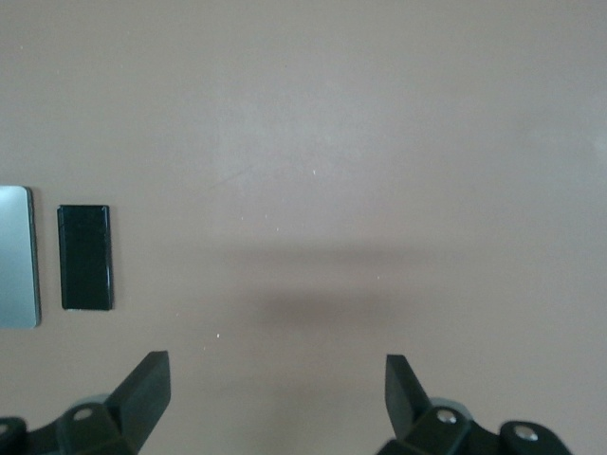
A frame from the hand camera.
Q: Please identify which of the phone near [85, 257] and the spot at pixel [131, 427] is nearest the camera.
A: spot at pixel [131, 427]
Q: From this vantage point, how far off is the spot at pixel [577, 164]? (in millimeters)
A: 526
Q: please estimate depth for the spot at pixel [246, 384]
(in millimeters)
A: 562
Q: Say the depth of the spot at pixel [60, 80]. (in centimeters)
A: 51.1
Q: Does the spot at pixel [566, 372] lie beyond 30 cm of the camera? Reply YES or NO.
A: YES
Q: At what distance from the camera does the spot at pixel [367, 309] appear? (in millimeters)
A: 550
